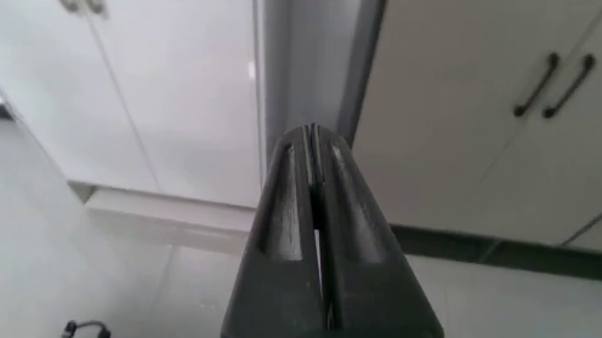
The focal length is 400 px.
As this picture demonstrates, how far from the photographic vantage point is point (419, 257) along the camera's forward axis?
1123mm

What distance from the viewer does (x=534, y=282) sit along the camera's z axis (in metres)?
1.124

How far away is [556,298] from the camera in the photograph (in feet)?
3.645

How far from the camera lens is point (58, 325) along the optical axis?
3.168 feet

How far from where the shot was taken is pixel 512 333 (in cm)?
106.3

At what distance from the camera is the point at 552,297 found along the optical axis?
3.647 feet

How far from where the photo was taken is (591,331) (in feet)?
3.564

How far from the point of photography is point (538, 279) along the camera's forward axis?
3.704ft
